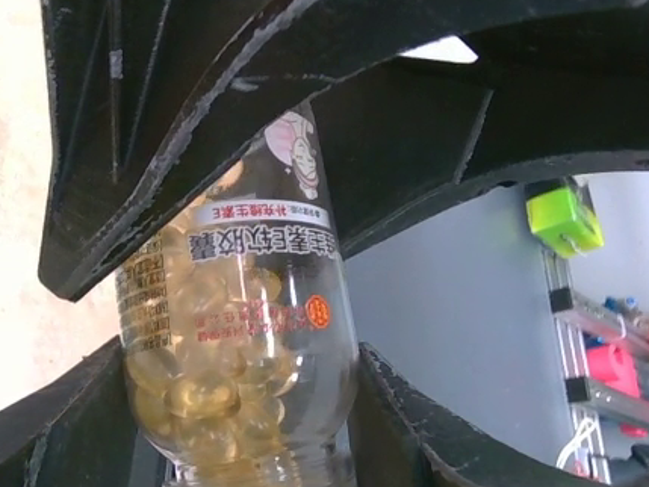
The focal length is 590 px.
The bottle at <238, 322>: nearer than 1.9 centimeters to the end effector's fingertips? No.
